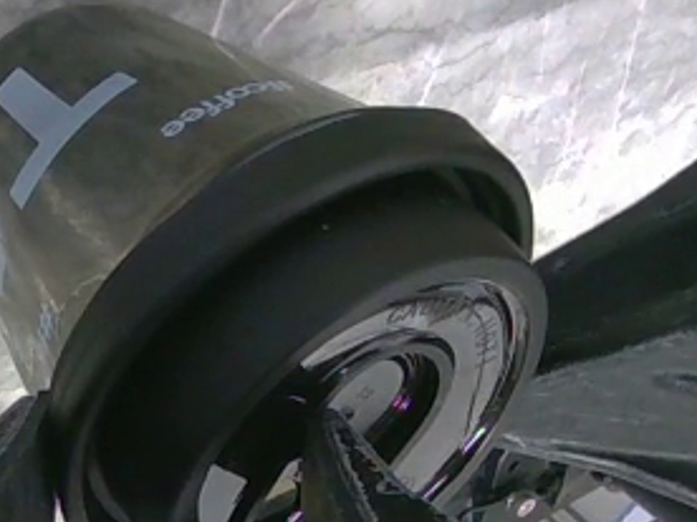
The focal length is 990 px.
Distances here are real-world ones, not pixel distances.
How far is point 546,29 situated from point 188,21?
123 millimetres

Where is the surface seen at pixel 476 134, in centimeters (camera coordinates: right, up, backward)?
(1.7, 1.8, -14.4)

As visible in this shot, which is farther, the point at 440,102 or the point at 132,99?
the point at 440,102

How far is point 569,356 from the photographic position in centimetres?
17.2

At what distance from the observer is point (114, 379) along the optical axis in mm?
123

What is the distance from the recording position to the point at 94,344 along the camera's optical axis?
0.122m

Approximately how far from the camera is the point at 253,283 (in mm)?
124

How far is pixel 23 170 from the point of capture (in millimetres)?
156

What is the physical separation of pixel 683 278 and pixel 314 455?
9.7 centimetres

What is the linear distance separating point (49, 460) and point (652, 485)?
112mm

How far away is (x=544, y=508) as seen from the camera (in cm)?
46.5

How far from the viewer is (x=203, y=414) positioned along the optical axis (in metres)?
0.121

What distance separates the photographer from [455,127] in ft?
0.465

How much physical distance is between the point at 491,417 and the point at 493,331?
0.075ft

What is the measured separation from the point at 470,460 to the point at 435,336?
39 mm

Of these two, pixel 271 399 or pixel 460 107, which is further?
pixel 460 107

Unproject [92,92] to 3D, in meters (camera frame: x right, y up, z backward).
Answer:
(-0.042, 0.027, -0.157)

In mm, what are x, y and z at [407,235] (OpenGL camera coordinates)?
(7, 3, -130)

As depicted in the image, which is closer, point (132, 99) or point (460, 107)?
point (132, 99)

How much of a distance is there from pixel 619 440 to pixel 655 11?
0.190m

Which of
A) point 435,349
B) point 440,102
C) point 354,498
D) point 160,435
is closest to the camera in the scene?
point 354,498

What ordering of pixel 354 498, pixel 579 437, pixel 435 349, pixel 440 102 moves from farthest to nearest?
pixel 440 102 > pixel 579 437 > pixel 435 349 > pixel 354 498

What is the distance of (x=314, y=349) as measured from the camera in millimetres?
122
